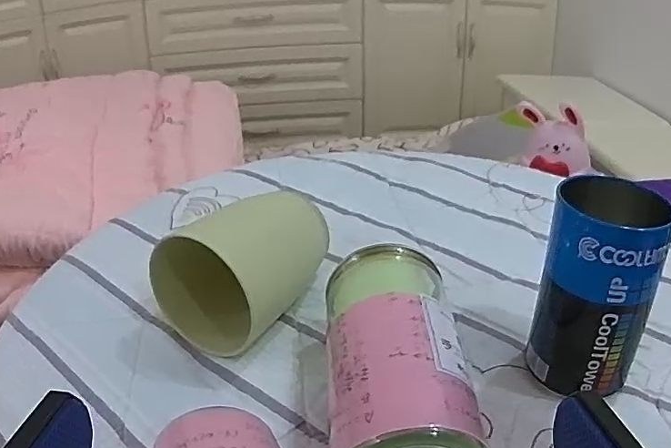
sensor-to-pale green cup near (247, 286) distance: 292 mm
breadth of the pale green cup near (247, 286): 71 mm
length estimate for the pale green cup near (247, 286): 116 mm
the blue-black can near (611, 237) distance to camera: 232 mm
